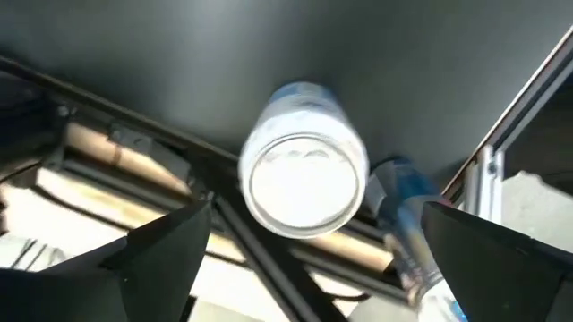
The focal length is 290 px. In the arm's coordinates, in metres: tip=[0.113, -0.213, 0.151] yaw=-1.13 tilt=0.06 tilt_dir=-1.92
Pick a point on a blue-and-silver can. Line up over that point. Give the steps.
Blue-and-silver can: at (303, 174)
Going straight down, the gripper lands at: (305, 166)
Gap right in the picture ≈ -0.002 m
Gap up in the picture ≈ -0.005 m
Picture right, in the arm's axes = (cos(yaw), sin(yaw)) = (cos(-1.13), sin(-1.13)) = (0.427, -0.904)
Picture up, in the arm's axes = (-sin(yaw), cos(yaw)) = (0.904, 0.427)
Move = gap right × picture right + gap up × picture up = -0.002 × (0.427, -0.904) + (-0.005) × (0.904, 0.427) = (-0.005, 0.000) m
New position = tip + move = (0.113, -0.213) + (-0.005, 0.000) = (0.108, -0.213) m
Distance to move = √((-0.005)² + 0.000²) = 0.005 m
Lined up before the move (within 0.02 m)? 0.005 < 0.02, so yes
